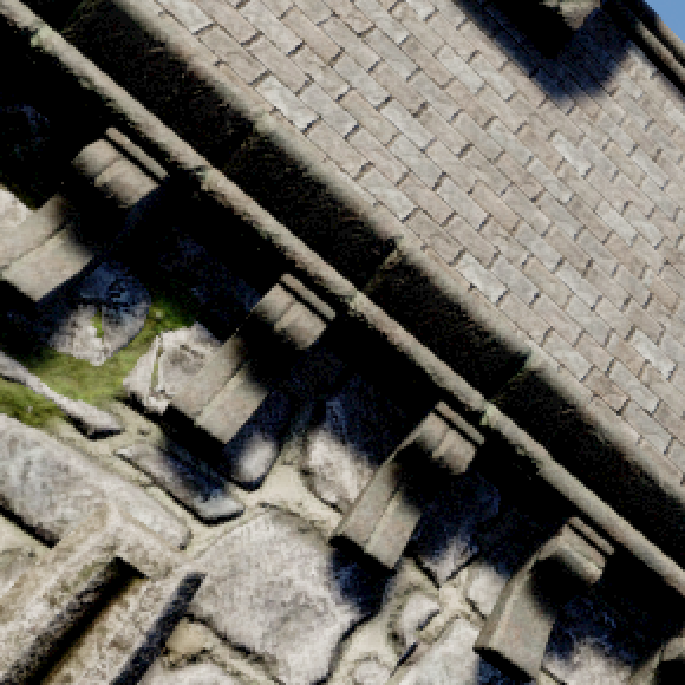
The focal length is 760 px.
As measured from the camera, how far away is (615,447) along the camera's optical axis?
4010 mm

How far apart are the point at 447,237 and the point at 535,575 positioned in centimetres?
192

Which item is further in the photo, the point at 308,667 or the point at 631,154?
the point at 631,154

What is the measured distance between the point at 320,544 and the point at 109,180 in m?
1.96

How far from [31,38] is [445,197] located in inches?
79.4

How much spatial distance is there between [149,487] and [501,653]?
1.93 metres

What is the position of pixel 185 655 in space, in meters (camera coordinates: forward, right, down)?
(3.50, -0.67, 1.41)

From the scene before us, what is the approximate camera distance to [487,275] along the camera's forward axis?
4.13 m

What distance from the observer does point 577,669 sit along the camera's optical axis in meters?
4.06

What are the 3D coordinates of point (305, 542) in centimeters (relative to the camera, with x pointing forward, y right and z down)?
(383, -16, 101)

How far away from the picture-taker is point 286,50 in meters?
4.19

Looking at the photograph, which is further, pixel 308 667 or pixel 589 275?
pixel 589 275

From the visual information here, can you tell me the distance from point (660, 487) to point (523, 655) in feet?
4.01

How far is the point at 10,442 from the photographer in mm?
3612

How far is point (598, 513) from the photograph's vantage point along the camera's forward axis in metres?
3.95

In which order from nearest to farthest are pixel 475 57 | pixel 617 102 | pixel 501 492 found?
pixel 501 492 < pixel 475 57 < pixel 617 102

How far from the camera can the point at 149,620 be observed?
11.1ft

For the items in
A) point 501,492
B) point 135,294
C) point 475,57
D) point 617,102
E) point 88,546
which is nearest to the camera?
point 88,546

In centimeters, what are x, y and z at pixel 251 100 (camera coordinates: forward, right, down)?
(395, -39, -116)

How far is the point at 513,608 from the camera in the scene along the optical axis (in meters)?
3.92

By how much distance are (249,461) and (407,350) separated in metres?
0.96

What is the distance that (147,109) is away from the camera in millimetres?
3979

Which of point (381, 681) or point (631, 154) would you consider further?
point (631, 154)
